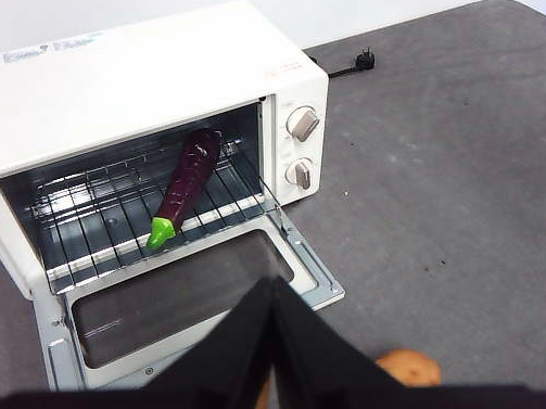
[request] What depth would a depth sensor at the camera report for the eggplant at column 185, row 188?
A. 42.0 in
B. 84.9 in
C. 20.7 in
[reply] C.
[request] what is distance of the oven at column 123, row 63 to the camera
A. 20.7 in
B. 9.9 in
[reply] A.
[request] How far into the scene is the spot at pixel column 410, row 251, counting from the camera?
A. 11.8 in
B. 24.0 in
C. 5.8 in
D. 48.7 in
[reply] B.
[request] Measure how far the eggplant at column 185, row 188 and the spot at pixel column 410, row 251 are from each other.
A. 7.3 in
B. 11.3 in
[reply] B.
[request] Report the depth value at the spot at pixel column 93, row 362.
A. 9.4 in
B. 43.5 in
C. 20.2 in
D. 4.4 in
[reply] C.
